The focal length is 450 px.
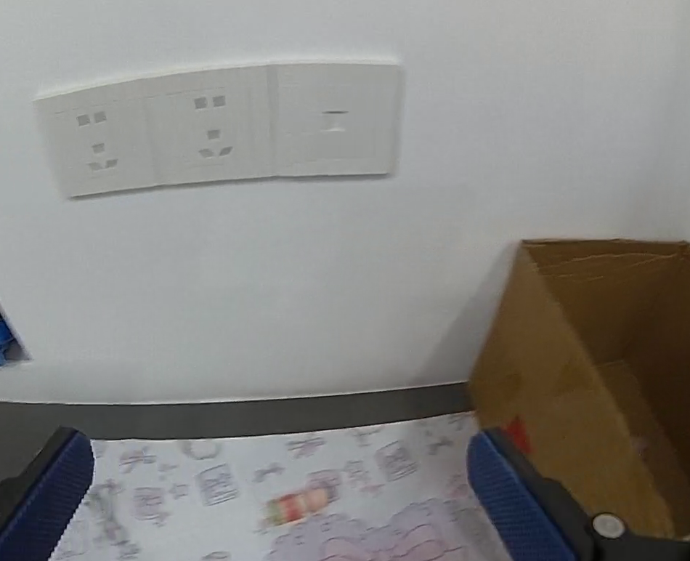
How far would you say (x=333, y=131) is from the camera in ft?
0.97

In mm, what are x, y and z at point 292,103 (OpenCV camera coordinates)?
(-32, -117, 278)

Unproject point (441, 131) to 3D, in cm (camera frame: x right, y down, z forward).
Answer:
(7.3, -10.9, 31.1)

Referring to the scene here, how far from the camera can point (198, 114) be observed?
270mm

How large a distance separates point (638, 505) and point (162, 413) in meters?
0.48

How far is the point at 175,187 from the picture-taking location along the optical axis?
0.31 m

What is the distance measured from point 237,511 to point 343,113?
373mm

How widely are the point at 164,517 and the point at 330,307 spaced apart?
0.27 m

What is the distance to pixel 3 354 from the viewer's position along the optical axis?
1.269 ft

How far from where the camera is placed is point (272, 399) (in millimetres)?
499

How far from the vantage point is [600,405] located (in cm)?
26.5

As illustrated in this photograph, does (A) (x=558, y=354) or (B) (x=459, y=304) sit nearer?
(A) (x=558, y=354)

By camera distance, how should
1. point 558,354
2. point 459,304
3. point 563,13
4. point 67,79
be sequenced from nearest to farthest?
point 67,79 → point 563,13 → point 558,354 → point 459,304

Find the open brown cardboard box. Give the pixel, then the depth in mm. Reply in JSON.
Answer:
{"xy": [547, 402], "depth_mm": 339}

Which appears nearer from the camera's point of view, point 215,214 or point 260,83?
point 260,83

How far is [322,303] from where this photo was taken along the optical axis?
0.41 m

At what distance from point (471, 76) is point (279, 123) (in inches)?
5.50

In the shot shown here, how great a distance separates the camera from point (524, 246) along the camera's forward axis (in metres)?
0.38
